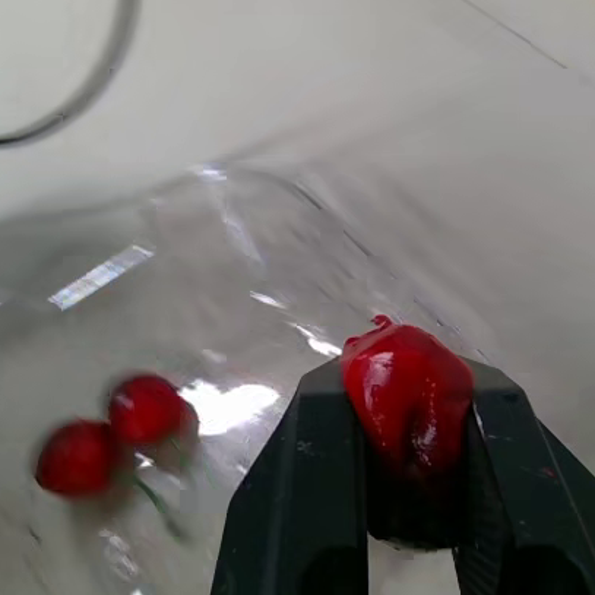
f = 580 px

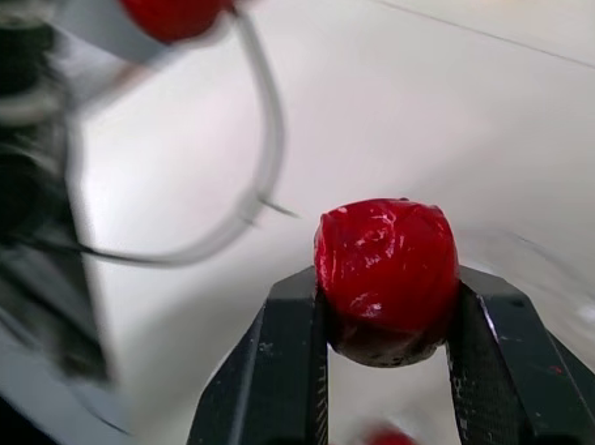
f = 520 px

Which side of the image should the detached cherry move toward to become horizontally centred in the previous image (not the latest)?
right
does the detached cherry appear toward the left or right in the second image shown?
right
